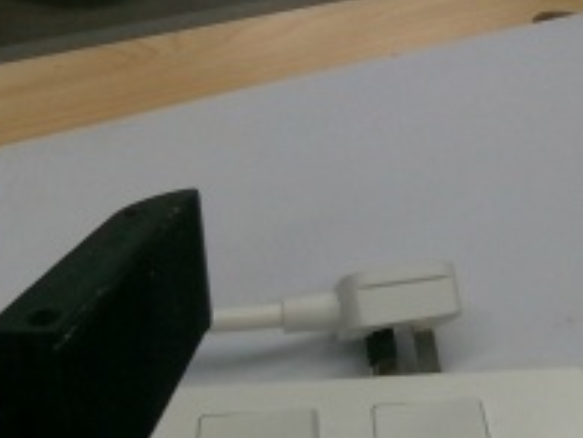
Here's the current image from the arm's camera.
How far are the plug at pixel 403,306 and point 78,229 from each other (centimeters)?
Answer:
13.0 centimeters
What's nearer the camera in this picture, point 403,380 or point 492,146?
Answer:
point 403,380
I'm wondering how far point 403,380 is from point 398,137. Measure in centimeters.
Answer:
13.7 centimeters
How far from the camera would you say point 398,137 is (centimeters)?
Answer:
28.5 centimeters
Depth reading at point 347,131 (centimeters)?
Answer:
28.9 centimeters
If I drew a straight line from point 389,312 to point 492,146, how long would it be (centimeters)?
Answer:
13.0 centimeters
How far away from the viewer does point 389,312 sit (centimeters)?
Answer:
18.4 centimeters
Estimate the camera's range to the plug at pixel 403,306. Measure in centimeters.
Answer:
18.4 centimeters
